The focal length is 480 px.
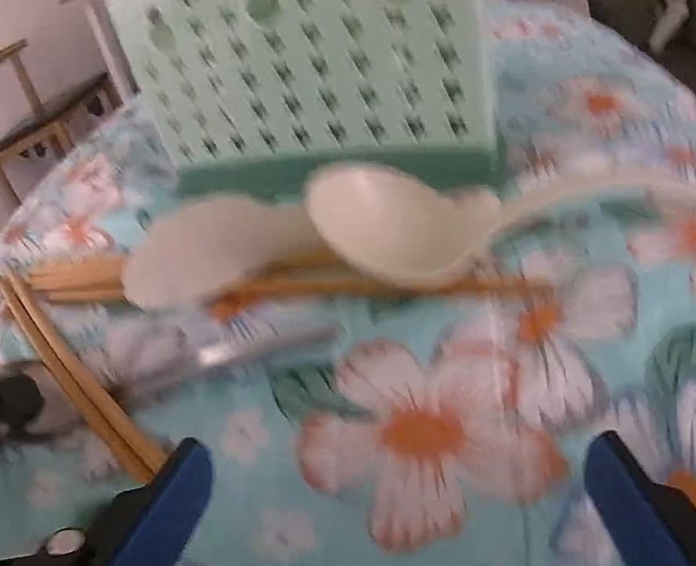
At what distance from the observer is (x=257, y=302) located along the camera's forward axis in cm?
18.5

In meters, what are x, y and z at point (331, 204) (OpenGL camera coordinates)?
(-0.006, 0.028, -0.171)

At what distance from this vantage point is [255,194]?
0.253 metres

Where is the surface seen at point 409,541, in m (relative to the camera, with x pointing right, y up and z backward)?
(0.014, -0.064, -0.107)

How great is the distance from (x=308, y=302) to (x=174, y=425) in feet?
0.218

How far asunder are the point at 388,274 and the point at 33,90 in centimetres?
191.5

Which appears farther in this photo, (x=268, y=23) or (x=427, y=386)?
(x=268, y=23)

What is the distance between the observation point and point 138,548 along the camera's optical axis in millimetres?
69

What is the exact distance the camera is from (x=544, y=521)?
0.331 ft

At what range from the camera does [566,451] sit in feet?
0.374

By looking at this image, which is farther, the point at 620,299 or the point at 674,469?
the point at 620,299

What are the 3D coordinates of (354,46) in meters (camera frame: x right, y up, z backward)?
(0.001, 0.101, -0.189)

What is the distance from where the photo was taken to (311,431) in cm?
13.9

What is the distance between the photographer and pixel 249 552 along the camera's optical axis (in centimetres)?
11.4

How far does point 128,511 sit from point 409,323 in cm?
11.1

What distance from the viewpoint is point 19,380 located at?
0.520ft

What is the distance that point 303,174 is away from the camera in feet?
0.788

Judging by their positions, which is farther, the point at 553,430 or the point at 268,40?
the point at 268,40

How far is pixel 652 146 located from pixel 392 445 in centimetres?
19.5

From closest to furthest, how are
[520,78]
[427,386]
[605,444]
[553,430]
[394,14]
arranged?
1. [605,444]
2. [553,430]
3. [427,386]
4. [394,14]
5. [520,78]

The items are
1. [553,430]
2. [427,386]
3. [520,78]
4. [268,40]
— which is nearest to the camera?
[553,430]

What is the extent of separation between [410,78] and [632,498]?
177mm

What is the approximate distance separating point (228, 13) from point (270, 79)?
3.9cm
